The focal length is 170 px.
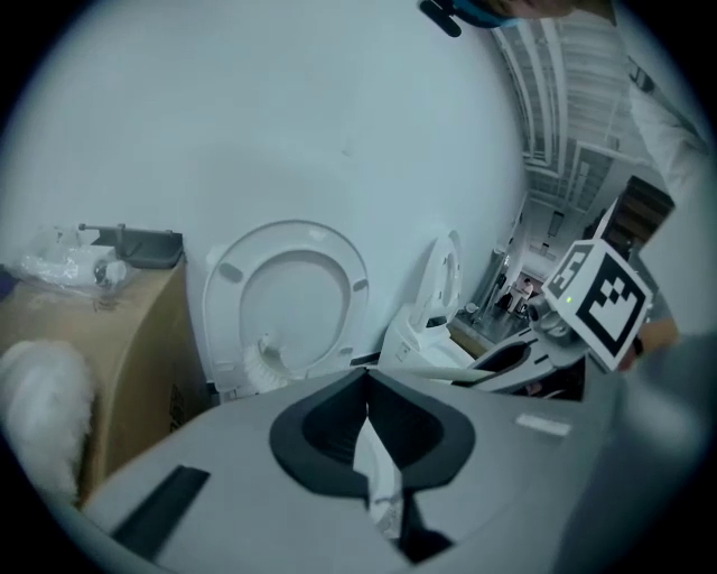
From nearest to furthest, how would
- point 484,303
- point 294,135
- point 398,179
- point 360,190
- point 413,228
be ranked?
point 294,135 → point 360,190 → point 398,179 → point 413,228 → point 484,303

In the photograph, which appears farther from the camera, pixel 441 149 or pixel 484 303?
pixel 484 303

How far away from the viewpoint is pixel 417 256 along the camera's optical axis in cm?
90.8

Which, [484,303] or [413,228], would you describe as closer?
[413,228]

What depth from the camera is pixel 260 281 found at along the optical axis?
29.1 centimetres

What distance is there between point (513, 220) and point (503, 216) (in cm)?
63.4

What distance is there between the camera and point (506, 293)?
4067mm

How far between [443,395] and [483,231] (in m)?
1.735

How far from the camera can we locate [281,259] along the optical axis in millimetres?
294

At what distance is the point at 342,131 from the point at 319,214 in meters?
0.284

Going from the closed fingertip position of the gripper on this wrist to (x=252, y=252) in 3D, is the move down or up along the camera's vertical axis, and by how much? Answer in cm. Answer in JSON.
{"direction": "up", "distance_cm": 10.9}

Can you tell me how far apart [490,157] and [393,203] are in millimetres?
1058

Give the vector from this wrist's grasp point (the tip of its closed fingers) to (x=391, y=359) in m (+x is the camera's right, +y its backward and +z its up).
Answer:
(0.173, -0.834, -0.380)

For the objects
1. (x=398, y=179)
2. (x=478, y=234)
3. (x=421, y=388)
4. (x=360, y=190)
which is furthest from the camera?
(x=478, y=234)

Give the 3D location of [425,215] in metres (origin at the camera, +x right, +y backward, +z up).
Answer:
(0.328, -0.799, 0.360)

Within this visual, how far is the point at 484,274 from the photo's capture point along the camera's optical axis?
6.117 ft

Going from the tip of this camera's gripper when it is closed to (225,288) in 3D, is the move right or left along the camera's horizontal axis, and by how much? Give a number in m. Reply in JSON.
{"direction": "left", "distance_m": 0.238}

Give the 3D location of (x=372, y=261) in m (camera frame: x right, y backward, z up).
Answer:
(0.052, -0.747, 0.109)

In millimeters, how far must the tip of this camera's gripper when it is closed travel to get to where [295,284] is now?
274

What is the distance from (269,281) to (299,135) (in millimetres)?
432

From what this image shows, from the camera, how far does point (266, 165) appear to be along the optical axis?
0.372 metres

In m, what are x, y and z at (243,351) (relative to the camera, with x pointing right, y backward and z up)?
(-0.243, -0.296, -0.136)

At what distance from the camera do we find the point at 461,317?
188.9 cm

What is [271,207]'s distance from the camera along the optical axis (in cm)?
43.6

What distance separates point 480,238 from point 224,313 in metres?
1.772

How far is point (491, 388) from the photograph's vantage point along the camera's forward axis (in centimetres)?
11.2

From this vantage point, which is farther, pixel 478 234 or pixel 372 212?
pixel 478 234
